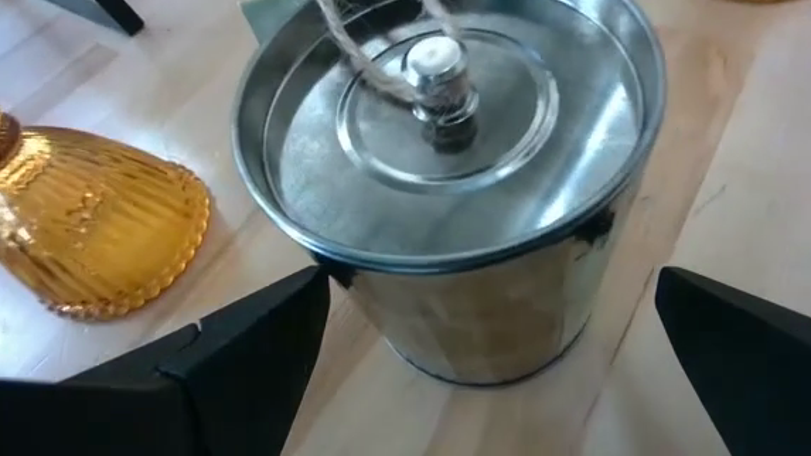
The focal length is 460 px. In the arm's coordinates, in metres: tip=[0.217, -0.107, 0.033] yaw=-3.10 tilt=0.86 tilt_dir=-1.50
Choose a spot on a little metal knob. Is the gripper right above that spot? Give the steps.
Little metal knob: at (436, 74)
Spot straight below the gripper: (491, 330)
Error right in the picture ≈ -0.011 m
Error up in the picture ≈ 0.022 m
Picture right, in the arm's axes = (cos(yaw), sin(yaw)) = (cos(-3.10), sin(-3.10)) = (-0.999, -0.042)
Picture up, in the arm's axes = (-sin(yaw), cos(yaw)) = (0.042, -0.999)
Move = error right · picture right + error up · picture up = -0.011 · (-0.999, -0.042) + 0.022 · (0.042, -0.999) = (0.012, -0.022) m
Target = tip + move = (0.217, -0.107) + (0.012, -0.022) = (0.229, -0.129) m
Length of the move = √(0.012² + (-0.022)²) = 0.025 m
Lined up (within 0.02 m)? 0.025 ≥ 0.02, so no
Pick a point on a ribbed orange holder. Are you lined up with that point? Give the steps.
Ribbed orange holder: at (89, 230)
Spot straight below the gripper: (491, 330)
Error right in the picture ≈ -0.129 m
Error up in the picture ≈ 0.029 m
Picture right, in the arm's axes = (cos(yaw), sin(yaw)) = (cos(-3.10), sin(-3.10)) = (-0.999, -0.042)
Picture up, in the arm's axes = (-sin(yaw), cos(yaw)) = (0.042, -0.999)
Move = error right · picture right + error up · picture up = -0.129 · (-0.999, -0.042) + 0.029 · (0.042, -0.999) = (0.130, -0.024) m
Target = tip + move = (0.217, -0.107) + (0.130, -0.024) = (0.347, -0.131) m
Length of the move = √(0.130² + (-0.024)²) = 0.132 m
Lined up (within 0.02 m)? 0.132 ≥ 0.02, so no
